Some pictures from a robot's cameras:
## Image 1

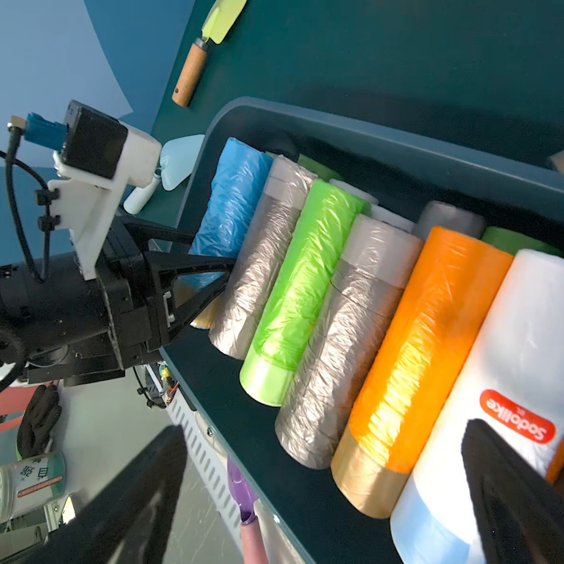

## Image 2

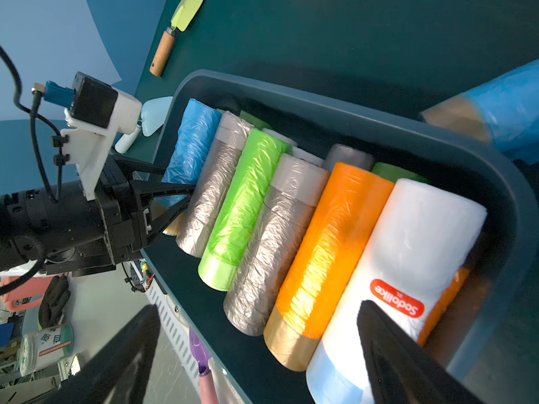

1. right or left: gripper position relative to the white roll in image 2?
left
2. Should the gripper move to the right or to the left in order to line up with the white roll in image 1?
right
